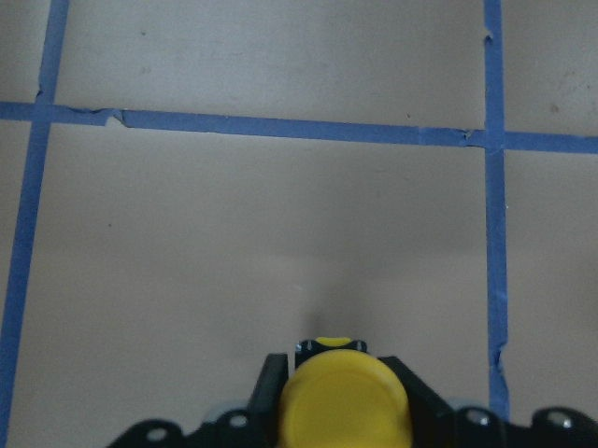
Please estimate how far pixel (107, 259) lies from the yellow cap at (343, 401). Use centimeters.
Somewhere around 14.5 cm.
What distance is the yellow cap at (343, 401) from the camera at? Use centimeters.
That's 13.5 cm.
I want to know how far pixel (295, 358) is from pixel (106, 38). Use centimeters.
Approximately 20.3 cm.
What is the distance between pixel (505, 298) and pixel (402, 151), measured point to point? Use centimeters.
About 9.1 cm, straight-line.
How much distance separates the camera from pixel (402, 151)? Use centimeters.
Looks like 23.0 cm.
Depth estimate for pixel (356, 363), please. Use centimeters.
14.1 cm, roughly.
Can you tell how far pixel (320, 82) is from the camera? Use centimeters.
Around 23.6 cm.
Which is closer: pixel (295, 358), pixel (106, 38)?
Pixel (295, 358) sits closer.
